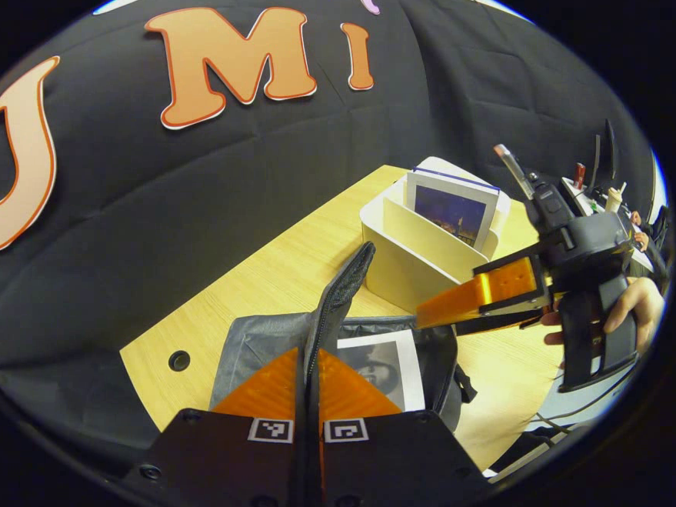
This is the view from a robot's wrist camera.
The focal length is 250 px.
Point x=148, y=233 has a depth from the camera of 0.340 metres.
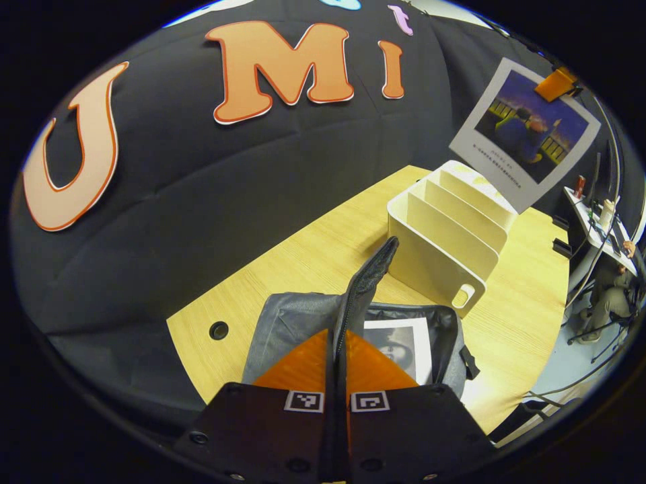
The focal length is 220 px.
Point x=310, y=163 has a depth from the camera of 0.516 metres.
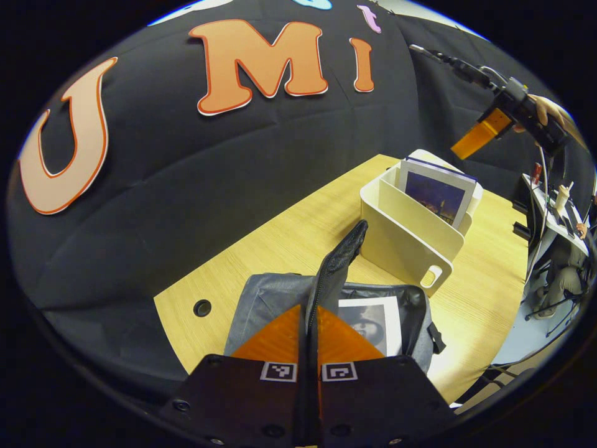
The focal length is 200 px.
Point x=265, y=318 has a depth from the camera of 0.351 metres.
